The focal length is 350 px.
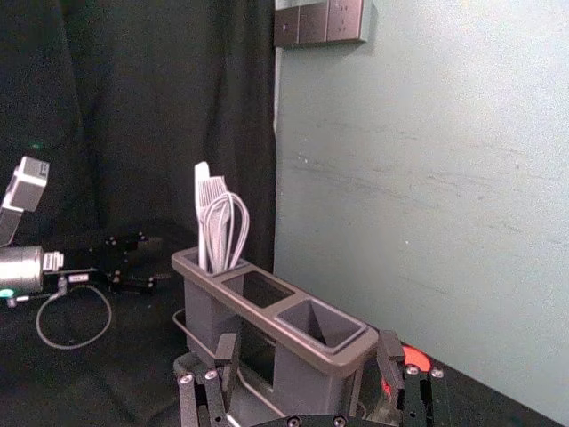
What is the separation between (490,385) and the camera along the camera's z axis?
0.732 metres

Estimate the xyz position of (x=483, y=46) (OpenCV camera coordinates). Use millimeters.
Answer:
(360, -303, 627)

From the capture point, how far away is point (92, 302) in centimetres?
56.6

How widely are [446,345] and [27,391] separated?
0.771m

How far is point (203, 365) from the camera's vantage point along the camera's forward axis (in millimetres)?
436

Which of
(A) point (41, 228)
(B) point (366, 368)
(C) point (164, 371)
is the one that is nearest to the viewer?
(C) point (164, 371)

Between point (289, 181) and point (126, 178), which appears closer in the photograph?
point (126, 178)

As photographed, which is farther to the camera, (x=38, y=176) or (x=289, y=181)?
(x=289, y=181)

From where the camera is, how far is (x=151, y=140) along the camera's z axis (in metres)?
0.875

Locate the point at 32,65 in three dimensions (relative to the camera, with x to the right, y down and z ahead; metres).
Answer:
(-0.505, -0.299, 0.696)

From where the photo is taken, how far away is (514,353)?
2.259ft

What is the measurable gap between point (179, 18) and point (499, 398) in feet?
3.063

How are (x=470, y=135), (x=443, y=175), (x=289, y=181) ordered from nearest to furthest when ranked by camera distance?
(x=470, y=135) → (x=443, y=175) → (x=289, y=181)

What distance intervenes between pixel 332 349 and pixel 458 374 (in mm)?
315

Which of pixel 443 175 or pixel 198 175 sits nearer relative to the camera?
pixel 198 175

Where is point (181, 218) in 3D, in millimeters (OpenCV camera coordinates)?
(-284, 11, 973)

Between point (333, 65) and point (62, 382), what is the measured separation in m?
0.810

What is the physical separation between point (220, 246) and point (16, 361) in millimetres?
313

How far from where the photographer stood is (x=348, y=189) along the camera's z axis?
89.1 cm

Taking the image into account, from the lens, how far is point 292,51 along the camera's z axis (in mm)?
929

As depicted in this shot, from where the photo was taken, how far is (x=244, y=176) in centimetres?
101.3

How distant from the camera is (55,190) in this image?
0.782 m

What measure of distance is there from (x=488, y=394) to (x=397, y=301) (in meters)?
0.416
